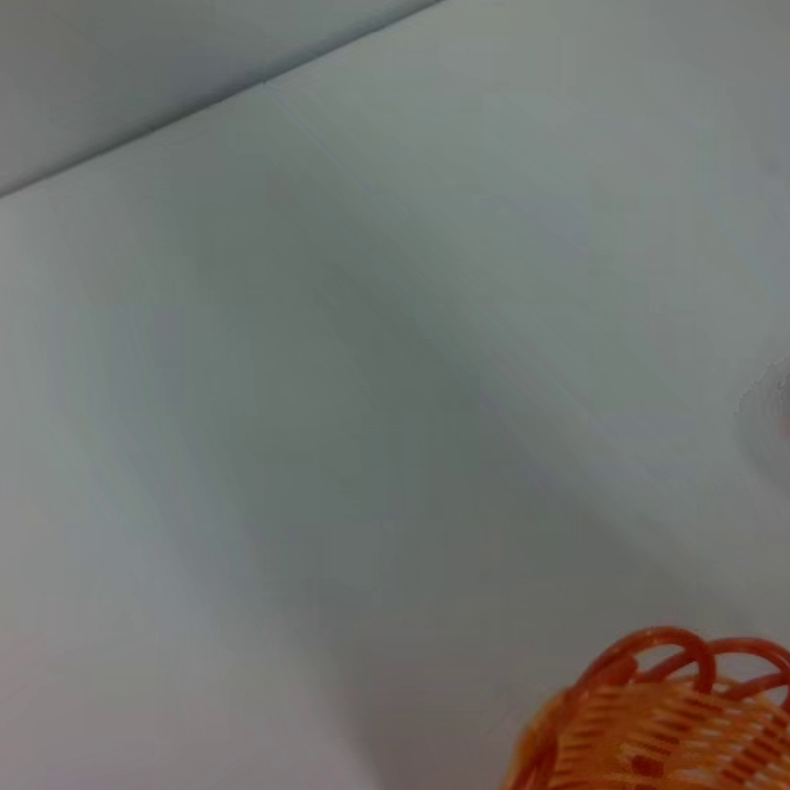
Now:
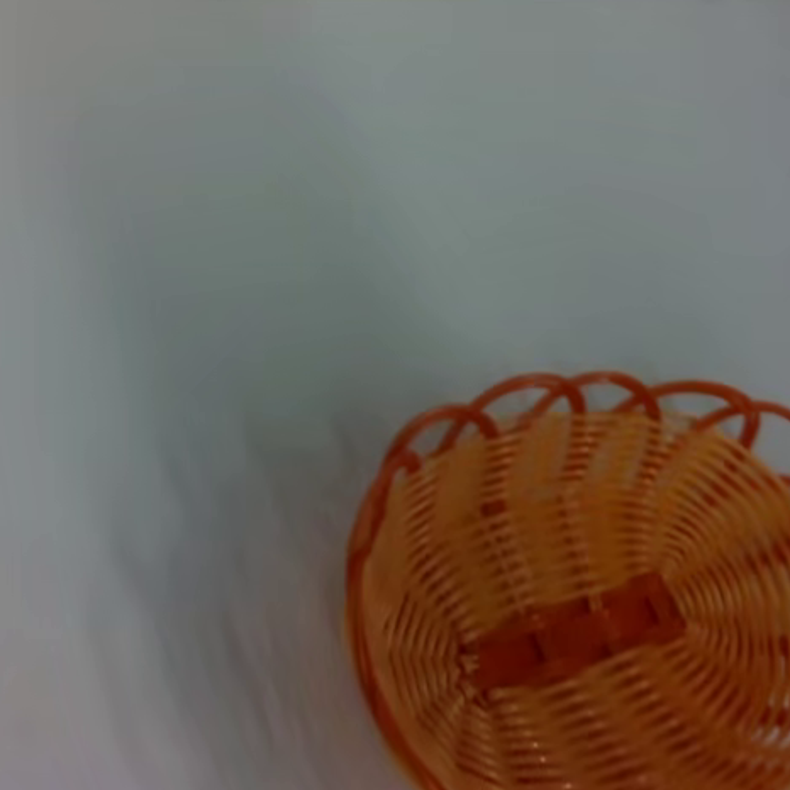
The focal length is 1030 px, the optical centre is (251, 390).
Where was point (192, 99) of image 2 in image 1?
[22, 348]
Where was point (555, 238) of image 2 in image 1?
[412, 343]
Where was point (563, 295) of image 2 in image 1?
[433, 404]
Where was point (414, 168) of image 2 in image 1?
[257, 326]
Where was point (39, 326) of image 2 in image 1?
out of view
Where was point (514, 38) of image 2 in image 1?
[326, 128]
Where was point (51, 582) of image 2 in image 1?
out of view
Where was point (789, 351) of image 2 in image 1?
[671, 367]
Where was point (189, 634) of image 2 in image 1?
out of view
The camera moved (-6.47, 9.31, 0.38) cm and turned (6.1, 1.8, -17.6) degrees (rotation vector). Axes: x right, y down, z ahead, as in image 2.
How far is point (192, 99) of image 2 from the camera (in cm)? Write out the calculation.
Same point in image 1: (22, 348)
Lens distortion: small
With the camera's turn undone = (22, 348) rotated by (-6.1, -1.8, 17.6) degrees = (-4, 383)
Disparity in y = 383 - 99 = 284 px
Pixels from centre = 383 - 390 = -7 px
Depth = (focal length × move down - pixels from centre × move ahead) / disparity = (1030 × 9.31 - (-7) × 0.38) / 284 = (9589.3 - (-2.66)) / 284 = 9591.96 / 284 = 33.8 cm
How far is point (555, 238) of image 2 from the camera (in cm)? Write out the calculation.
Same point in image 1: (412, 343)
Lens distortion: small
With the camera's turn undone = (412, 343) rotated by (-6.1, -1.8, 17.6) degrees = (370, 497)
Disparity in y = 497 - 238 = 259 px
Pixels from centre = 497 - 390 = 107 px
Depth = (focal length × move down - pixels from centre × move ahead) / disparity = (1030 × 9.31 - 107 × 0.38) / 259 = (9589.3 - 40.66) / 259 = 9548.64 / 259 = 36.9 cm
